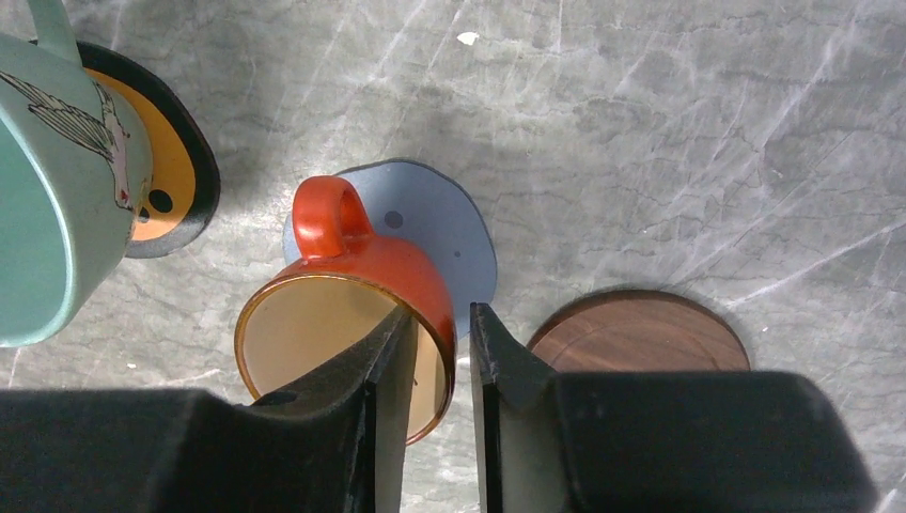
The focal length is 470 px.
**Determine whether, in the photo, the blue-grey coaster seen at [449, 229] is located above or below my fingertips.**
The blue-grey coaster seen at [449, 229] appears above the fingertips in the photo.

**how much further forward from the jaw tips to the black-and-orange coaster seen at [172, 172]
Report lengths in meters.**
Roughly 0.053 m ahead of the tips.

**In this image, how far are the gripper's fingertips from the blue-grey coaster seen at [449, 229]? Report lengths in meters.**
The fingertips are 0.035 m from the blue-grey coaster seen at [449, 229].

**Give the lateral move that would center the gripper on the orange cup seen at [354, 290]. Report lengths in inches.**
0.9 in left to line up with the orange cup seen at [354, 290].

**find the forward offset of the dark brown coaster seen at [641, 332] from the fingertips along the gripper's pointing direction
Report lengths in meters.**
Around 0.008 m forward.

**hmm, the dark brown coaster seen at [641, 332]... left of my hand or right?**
Right, judging by the image.

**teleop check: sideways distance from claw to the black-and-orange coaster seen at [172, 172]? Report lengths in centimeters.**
Approximately 10.4 cm left.

